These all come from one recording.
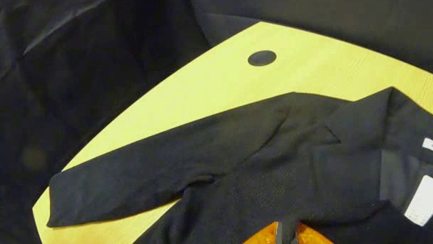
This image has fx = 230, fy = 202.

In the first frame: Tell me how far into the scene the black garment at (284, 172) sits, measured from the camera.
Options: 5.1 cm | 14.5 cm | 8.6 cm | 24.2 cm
24.2 cm
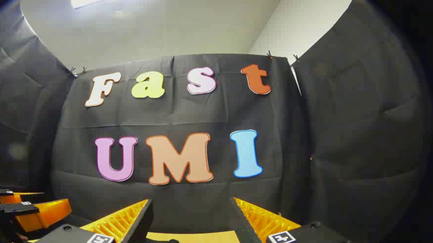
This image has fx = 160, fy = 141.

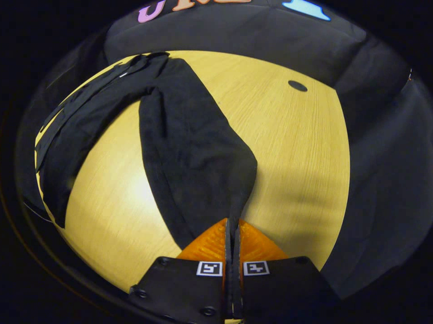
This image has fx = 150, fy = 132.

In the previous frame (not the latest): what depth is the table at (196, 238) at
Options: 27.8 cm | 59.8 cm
59.8 cm
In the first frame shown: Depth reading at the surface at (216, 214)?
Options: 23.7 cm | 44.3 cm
23.7 cm
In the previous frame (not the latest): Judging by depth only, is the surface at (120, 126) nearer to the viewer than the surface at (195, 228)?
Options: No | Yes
No
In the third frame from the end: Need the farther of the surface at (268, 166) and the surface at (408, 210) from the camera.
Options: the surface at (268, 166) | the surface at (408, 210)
the surface at (268, 166)
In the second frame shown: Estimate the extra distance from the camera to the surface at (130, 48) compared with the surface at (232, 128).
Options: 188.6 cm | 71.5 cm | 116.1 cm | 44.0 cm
116.1 cm
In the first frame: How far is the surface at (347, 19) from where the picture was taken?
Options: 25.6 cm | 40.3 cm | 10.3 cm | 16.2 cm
40.3 cm
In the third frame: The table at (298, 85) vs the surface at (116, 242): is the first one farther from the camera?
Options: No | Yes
Yes
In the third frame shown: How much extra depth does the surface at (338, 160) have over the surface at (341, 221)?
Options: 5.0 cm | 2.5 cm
5.0 cm
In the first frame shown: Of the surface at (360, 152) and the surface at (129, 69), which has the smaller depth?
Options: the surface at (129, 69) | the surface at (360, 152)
the surface at (360, 152)
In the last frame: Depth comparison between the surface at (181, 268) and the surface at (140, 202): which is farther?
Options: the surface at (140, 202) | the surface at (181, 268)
the surface at (140, 202)
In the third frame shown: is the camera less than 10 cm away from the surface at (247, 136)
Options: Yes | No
No
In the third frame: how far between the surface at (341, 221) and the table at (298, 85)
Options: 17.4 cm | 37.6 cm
37.6 cm
